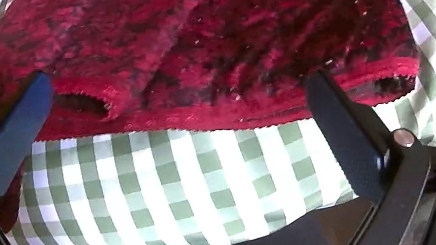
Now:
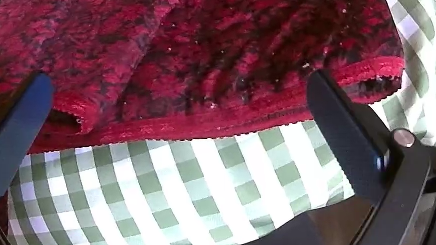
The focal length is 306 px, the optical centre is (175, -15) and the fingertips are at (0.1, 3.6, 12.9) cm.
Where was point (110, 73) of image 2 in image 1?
[141, 60]
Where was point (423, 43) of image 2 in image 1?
[435, 50]
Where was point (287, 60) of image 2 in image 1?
[310, 57]
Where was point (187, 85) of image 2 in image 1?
[212, 77]
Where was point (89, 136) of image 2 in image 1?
[113, 124]
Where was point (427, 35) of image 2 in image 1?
out of view
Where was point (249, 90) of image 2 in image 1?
[274, 84]
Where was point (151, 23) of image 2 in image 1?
[181, 15]
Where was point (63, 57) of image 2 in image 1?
[89, 44]
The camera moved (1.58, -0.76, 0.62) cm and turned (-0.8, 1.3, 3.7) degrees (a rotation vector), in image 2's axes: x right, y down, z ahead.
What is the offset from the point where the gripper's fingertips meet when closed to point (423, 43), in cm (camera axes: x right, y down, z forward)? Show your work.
Match in image 1: (435, 50)
Lens distortion: too large to triangulate
Depth ≈ 15.8 cm
Right of the camera ≈ 17.2 cm
Down from the camera ≈ 4.0 cm
From the fingertips = (right, down, depth) - fingertips = (17.2, 4.0, 15.8) - (0.1, 3.6, 12.9) = (17.1, 0.4, 2.9) cm
Between the fingers? no
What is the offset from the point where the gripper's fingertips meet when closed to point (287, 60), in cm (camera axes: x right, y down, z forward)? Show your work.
Match in image 1: (310, 57)
Lens distortion: too large to triangulate
Depth ≈ 16.4 cm
Right of the camera ≈ 6.4 cm
Down from the camera ≈ 4.3 cm
From the fingertips = (right, down, depth) - fingertips = (6.4, 4.3, 16.4) - (0.1, 3.6, 12.9) = (6.3, 0.7, 3.5) cm
Between the fingers? no
